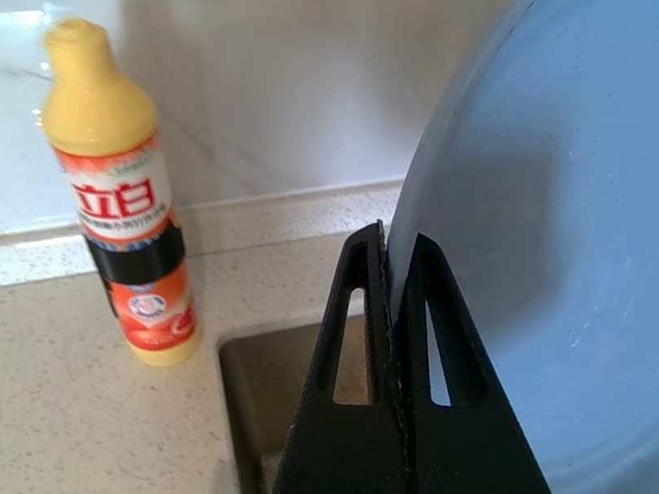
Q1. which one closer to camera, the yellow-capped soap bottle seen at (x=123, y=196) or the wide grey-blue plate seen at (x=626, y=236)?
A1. wide grey-blue plate

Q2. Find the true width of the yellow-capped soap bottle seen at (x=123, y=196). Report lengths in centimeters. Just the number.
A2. 5.8

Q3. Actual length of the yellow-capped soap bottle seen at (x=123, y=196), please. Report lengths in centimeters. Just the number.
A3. 23.8

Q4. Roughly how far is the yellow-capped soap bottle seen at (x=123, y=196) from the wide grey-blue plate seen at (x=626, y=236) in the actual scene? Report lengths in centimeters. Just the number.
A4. 26.4

